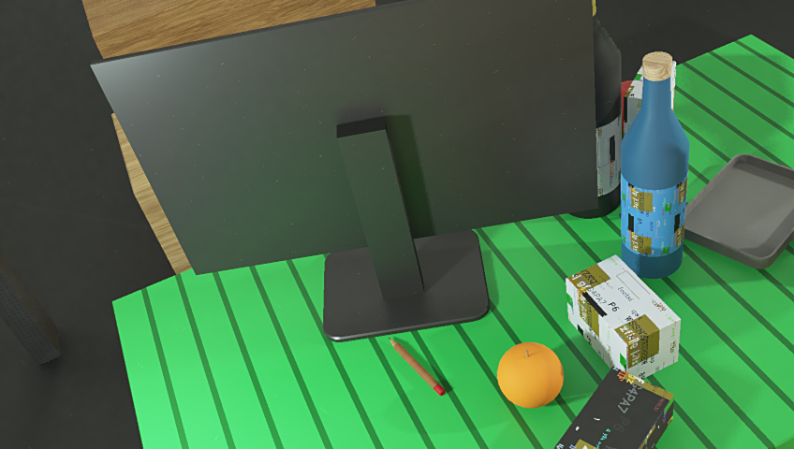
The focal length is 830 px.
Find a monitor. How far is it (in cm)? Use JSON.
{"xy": [369, 146], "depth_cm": 93.2}
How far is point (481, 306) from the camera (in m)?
1.06
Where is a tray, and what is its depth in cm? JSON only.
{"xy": [744, 211], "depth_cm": 110.8}
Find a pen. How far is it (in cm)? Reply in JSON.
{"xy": [418, 368], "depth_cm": 101.0}
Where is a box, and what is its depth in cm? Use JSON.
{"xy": [623, 318], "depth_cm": 92.4}
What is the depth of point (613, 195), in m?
1.14
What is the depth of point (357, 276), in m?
1.14
